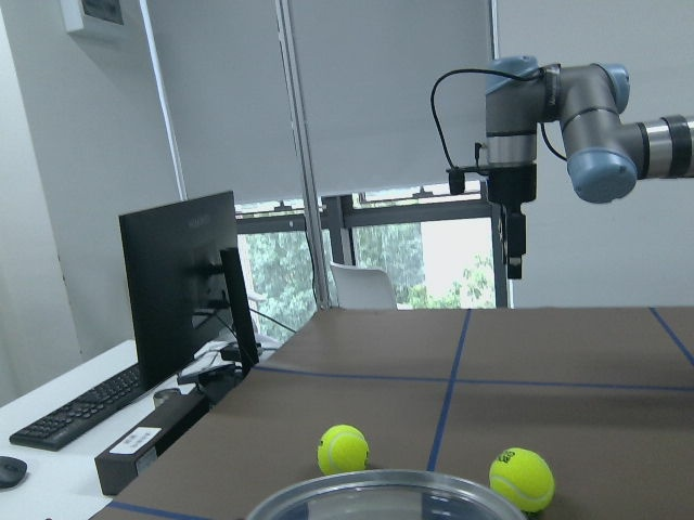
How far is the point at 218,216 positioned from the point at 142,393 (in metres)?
0.466

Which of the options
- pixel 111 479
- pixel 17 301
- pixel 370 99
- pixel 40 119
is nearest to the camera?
pixel 111 479

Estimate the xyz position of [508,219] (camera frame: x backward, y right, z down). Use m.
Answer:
(-0.730, 0.233, -0.062)

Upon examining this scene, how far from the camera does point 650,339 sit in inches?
37.99

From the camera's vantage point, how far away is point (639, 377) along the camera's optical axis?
82.7cm

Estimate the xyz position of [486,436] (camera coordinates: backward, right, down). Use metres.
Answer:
(-0.711, 0.197, 0.246)

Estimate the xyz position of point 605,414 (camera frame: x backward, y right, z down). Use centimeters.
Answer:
(-73.6, 37.8, 22.3)

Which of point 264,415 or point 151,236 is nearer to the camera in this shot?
point 264,415

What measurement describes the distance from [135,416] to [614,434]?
36.85 inches

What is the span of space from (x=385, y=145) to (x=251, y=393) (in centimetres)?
187.2

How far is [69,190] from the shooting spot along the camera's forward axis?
2.132 m

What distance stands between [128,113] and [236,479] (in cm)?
227.2

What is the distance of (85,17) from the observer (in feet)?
7.077

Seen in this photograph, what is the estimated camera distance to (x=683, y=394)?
762 mm

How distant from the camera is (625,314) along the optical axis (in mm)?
1101

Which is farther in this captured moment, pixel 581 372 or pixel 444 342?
pixel 444 342

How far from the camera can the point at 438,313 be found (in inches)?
48.69

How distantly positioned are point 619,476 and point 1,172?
2.323 meters

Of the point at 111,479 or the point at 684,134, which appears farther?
the point at 111,479

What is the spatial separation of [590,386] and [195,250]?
80.2cm

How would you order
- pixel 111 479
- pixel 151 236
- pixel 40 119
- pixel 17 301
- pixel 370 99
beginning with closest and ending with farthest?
pixel 111 479 < pixel 151 236 < pixel 40 119 < pixel 17 301 < pixel 370 99

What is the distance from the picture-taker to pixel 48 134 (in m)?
2.040

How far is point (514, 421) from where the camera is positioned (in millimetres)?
741
